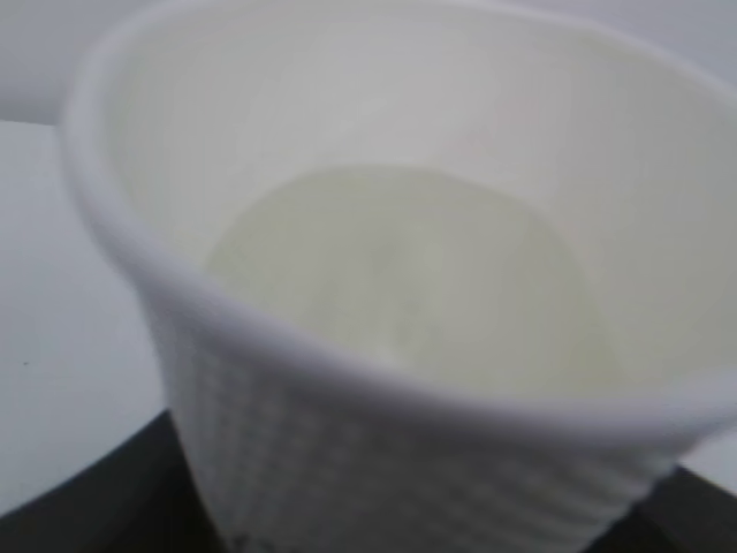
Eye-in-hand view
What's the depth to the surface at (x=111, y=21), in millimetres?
It's about 296 millimeters away.
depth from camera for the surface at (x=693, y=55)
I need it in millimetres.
285 millimeters from the camera.
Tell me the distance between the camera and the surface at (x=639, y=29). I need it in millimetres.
281 millimeters from the camera.
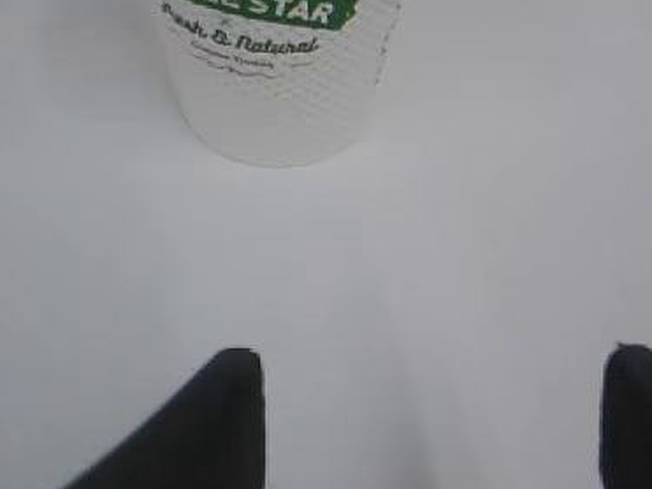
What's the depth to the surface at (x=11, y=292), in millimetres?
It's about 221 millimeters away.
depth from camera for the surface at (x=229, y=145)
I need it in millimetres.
248 millimeters from the camera.
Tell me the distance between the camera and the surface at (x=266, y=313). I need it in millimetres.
220 millimeters from the camera.
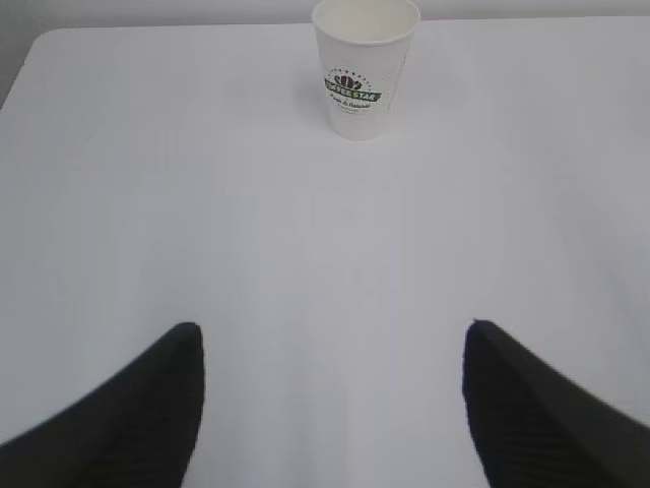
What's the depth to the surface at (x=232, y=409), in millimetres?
It's about 338 millimeters away.
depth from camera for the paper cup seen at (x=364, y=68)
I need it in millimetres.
426 millimeters from the camera.
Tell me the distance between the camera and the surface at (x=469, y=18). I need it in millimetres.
674 millimeters from the camera.
